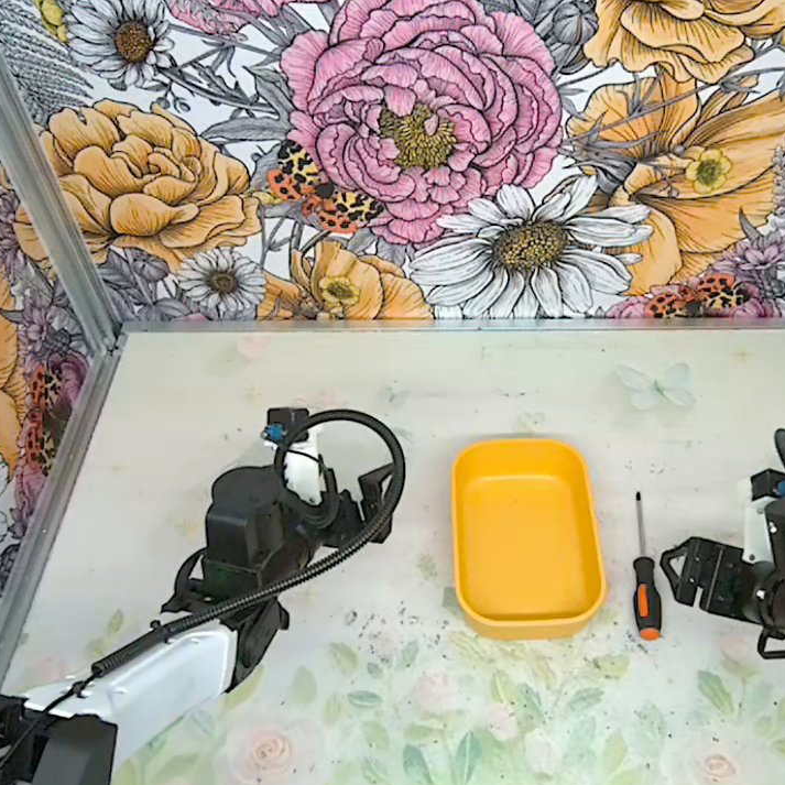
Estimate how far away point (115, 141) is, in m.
1.04
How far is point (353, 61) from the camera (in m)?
0.97
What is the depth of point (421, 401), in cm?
115.2
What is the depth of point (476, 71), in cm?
97.9
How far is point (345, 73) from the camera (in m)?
0.98
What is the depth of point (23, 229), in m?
1.07
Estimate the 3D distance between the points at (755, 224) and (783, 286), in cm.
14.3
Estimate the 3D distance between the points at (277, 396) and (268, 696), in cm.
42.6
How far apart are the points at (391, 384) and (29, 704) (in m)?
0.73
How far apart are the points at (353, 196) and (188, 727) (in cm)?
67.3
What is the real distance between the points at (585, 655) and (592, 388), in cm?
39.7
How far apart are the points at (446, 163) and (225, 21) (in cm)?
30.5
